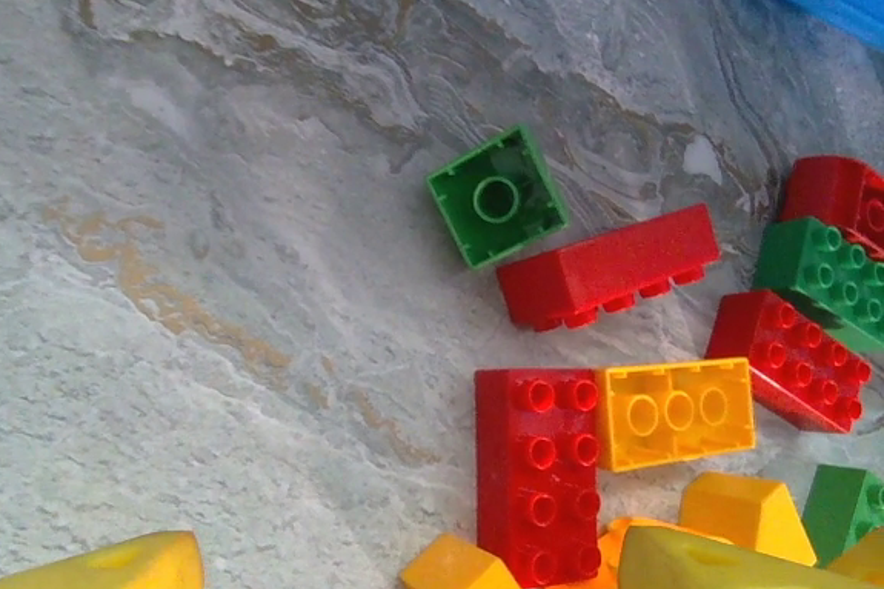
If a crop box centered on the green square brick at pixel column 844, row 505 were slid until it was centered on the long red lego at pixel column 557, row 288, would it slide right or left?

left

Starting above the green lego at pixel column 500, row 200, does the gripper need to move left in the image to reach the green square brick at pixel column 844, row 505?

no

